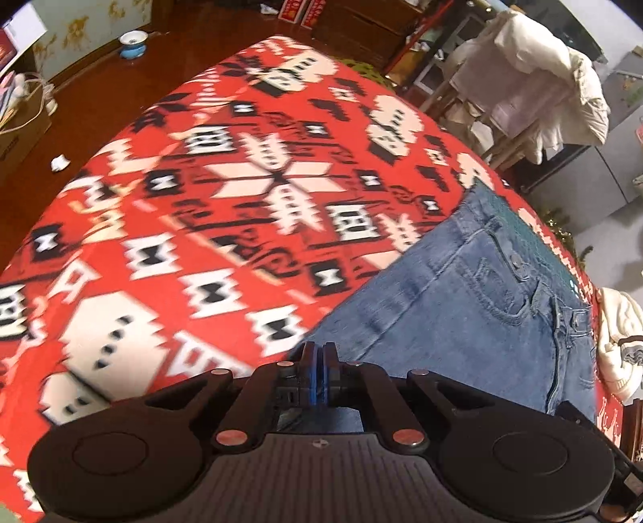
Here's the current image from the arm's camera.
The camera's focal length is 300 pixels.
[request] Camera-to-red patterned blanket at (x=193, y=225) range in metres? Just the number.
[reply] 0.170
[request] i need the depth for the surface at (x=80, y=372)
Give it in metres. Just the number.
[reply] 0.114
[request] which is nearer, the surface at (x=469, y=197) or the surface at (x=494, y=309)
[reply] surface at (x=494, y=309)
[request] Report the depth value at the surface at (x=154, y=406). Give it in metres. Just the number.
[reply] 0.069
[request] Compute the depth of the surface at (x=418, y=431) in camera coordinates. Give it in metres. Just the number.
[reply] 0.061
